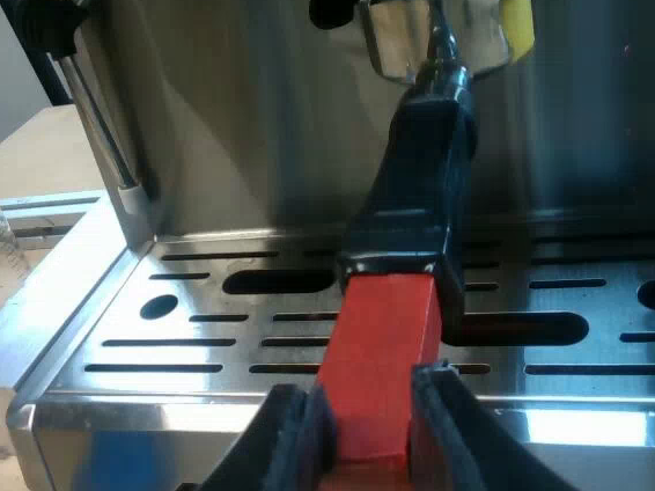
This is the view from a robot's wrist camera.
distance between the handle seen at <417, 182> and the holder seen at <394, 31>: 75 millimeters
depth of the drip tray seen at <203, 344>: 309 millimeters
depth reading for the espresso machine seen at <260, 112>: 333 millimeters
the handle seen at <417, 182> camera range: 172 millimeters
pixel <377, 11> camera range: 223 millimeters
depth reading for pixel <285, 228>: 367 millimeters
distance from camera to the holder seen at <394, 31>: 226 millimeters
